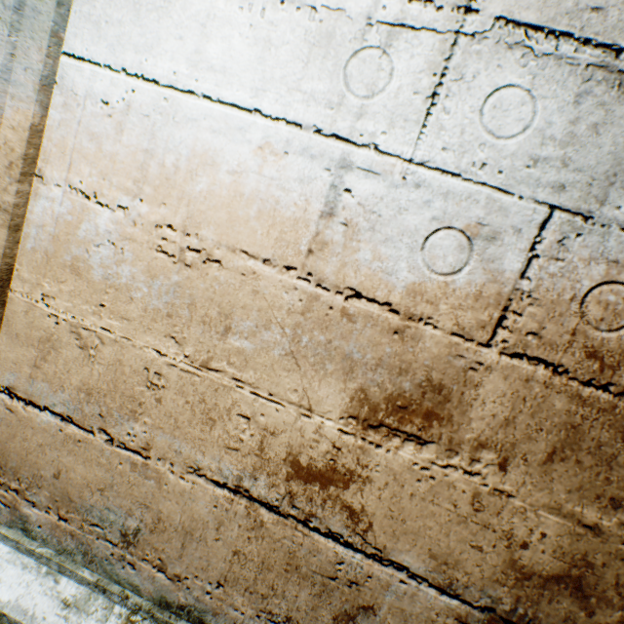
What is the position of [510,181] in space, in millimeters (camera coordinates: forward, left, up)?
(703, -447, 293)

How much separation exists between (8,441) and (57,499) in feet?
0.79

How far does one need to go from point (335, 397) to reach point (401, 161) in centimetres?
60

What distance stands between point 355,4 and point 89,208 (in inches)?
33.3

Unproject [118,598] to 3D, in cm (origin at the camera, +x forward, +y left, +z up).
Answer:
(95, 59, -87)

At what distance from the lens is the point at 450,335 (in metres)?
0.75

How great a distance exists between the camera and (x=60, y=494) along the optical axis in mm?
969

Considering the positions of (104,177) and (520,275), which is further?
(104,177)

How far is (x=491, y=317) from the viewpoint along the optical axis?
734 mm

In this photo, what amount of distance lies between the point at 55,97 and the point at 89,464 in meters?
1.05

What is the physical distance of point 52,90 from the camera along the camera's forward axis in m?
0.85

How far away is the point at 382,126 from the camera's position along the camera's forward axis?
73 cm

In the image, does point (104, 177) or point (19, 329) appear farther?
point (19, 329)

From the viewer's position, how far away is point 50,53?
32.1 inches

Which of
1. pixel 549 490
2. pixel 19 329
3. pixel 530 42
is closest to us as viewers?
pixel 530 42

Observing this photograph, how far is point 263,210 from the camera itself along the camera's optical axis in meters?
0.79

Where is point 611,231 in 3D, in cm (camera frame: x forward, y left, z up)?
(68, -65, 18)

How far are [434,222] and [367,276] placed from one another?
20 centimetres

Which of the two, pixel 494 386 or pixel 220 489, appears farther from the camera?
pixel 220 489

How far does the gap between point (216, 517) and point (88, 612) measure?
508mm

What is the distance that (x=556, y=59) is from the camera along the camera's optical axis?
0.67 m

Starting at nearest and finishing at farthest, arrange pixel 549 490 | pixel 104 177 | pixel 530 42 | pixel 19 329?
pixel 530 42 → pixel 549 490 → pixel 104 177 → pixel 19 329

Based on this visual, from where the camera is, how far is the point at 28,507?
0.99 metres
